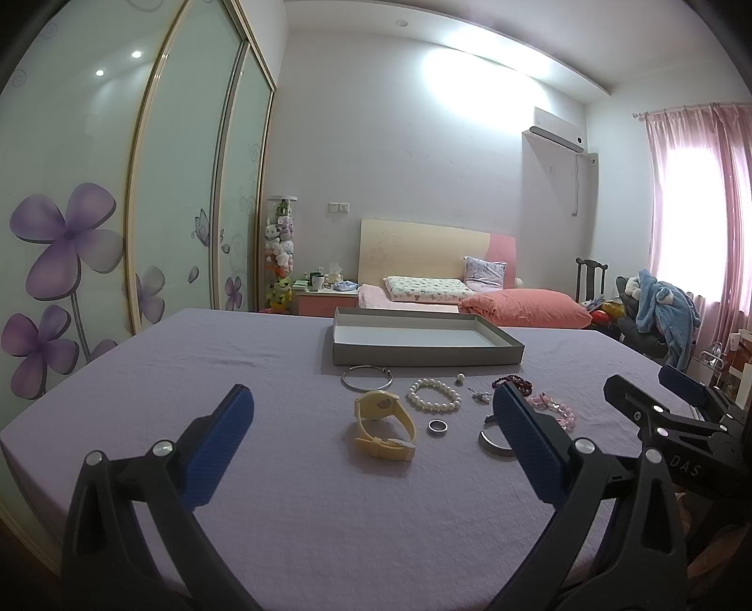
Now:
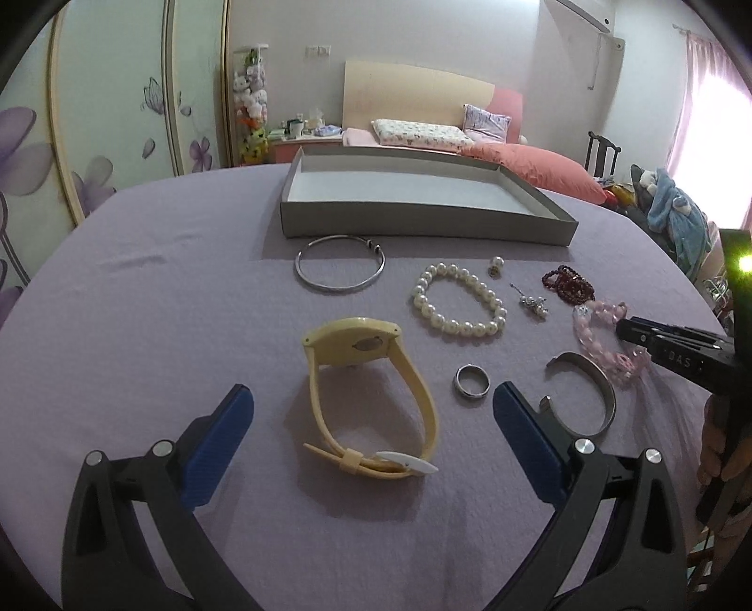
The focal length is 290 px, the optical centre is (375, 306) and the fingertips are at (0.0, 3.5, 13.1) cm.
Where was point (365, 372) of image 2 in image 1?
[381, 422]
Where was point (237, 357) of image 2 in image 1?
[314, 414]
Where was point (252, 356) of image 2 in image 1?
[322, 414]
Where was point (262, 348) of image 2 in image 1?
[327, 411]
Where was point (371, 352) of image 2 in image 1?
[385, 410]
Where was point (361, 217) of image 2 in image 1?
[380, 355]
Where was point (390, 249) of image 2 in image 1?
[396, 373]
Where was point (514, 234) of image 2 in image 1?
[479, 361]
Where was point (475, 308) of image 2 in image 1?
[443, 399]
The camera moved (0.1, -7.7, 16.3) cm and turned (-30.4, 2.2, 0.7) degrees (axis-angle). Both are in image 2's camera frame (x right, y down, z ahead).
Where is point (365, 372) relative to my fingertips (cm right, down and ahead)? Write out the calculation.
Same point in image 1: (381, 422)
Lens distortion: too large to triangulate
Depth ≈ 15.5 cm
Right of the camera = (x - centre x) × depth / focal length = (365 - 375) × 15.5 / 290 = -0.5 cm
Down from the camera = (y - centre y) × depth / focal length = (372 - 306) × 15.5 / 290 = 3.5 cm
From the fingertips = (right, down, depth) - fingertips = (-0.5, 3.5, 15.5) - (0.0, 3.5, 13.1) = (-0.5, 0.0, 2.4) cm
Would the fingertips close on that exact spot? no
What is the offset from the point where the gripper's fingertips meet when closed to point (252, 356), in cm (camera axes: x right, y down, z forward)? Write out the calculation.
Same point in image 1: (322, 414)
Lens distortion: too large to triangulate
Depth ≈ 15.5 cm
Right of the camera ≈ -7.1 cm
Down from the camera ≈ 2.9 cm
From the fingertips = (right, down, depth) - fingertips = (-7.1, 2.9, 15.5) - (0.0, 3.5, 13.1) = (-7.1, -0.6, 2.4) cm
Would the fingertips close on that exact spot? no
